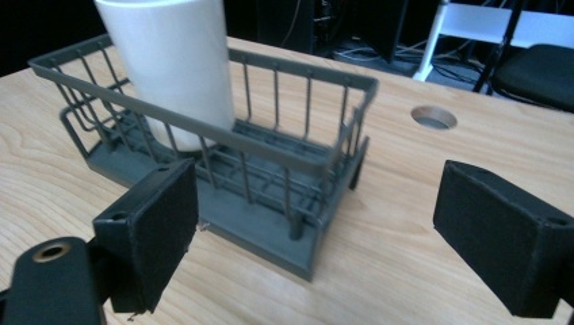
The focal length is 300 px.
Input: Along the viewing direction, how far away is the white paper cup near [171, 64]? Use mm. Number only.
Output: 169
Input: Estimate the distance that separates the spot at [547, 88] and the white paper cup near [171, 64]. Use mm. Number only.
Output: 937
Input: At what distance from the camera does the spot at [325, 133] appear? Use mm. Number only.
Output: 315
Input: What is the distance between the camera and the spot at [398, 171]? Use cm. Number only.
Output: 26.9
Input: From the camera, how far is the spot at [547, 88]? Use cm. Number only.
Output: 74.3
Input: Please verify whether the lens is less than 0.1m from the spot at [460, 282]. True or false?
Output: false
